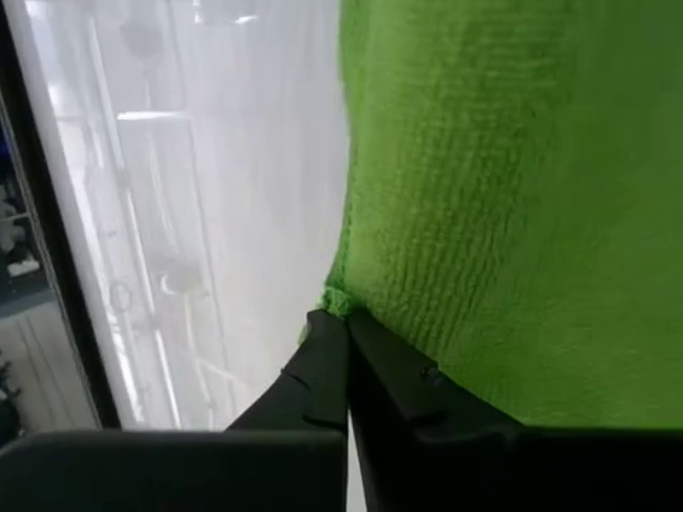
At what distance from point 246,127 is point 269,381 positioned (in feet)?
0.459

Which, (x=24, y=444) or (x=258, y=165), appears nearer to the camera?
(x=24, y=444)

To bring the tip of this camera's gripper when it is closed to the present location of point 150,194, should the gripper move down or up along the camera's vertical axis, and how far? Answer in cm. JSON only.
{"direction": "up", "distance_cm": 5.8}

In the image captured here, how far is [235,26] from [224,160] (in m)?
0.060

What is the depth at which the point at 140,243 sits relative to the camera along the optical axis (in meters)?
0.303

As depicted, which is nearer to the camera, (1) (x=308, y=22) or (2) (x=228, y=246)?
(1) (x=308, y=22)

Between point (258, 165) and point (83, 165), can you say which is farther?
point (83, 165)

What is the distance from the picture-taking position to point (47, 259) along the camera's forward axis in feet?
1.207

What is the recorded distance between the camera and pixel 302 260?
0.209 metres

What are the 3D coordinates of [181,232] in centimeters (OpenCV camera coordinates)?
(-9.5, -1.4, 26.5)

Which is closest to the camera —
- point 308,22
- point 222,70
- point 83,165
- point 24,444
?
point 24,444

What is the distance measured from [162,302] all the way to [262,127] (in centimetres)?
16.7

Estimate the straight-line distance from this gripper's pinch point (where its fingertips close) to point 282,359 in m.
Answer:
0.141

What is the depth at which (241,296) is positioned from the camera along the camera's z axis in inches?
9.77

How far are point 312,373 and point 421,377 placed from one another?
1.7 cm

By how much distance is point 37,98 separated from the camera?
33.2 cm

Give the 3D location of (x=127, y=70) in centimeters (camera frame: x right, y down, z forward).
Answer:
(-12.0, -10.4, 24.7)

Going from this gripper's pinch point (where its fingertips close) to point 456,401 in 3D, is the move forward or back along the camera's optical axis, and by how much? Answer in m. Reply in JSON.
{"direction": "back", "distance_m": 0.043}

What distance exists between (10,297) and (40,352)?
1164 mm

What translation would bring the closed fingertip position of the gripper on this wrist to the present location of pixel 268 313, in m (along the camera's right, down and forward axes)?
(-0.039, 0.010, 0.128)

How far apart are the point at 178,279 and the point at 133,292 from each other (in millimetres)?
74

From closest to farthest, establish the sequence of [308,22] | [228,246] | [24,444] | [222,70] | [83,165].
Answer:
[24,444], [308,22], [222,70], [228,246], [83,165]

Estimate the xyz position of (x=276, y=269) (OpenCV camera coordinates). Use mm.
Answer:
(-32, 7, 222)

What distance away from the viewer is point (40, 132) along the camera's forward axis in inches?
13.76

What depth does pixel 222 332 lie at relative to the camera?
27.2 cm

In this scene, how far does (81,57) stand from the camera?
275mm

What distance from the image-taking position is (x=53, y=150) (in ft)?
1.133
